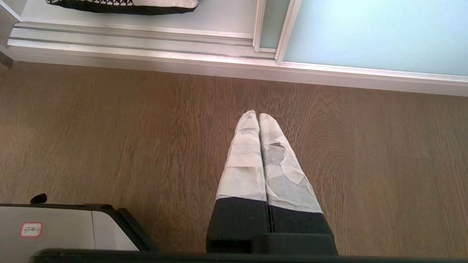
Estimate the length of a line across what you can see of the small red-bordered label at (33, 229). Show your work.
Physical size ≈ 3.5 cm
Edges: (20, 229), (41, 229)
Size in pixels = 41 - 20 = 21 px
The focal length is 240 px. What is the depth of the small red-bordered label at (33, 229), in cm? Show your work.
Distance from the camera = focal length * physical size / size in pixels = 240 * 3.5 / 21 = 40.0 cm
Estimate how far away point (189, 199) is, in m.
0.643
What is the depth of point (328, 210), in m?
0.644
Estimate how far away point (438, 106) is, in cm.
73.5
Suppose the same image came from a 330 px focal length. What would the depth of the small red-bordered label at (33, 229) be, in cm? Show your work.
Distance from the camera = focal length * physical size / size in pixels = 330 * 3.5 / 21 = 55.0 cm
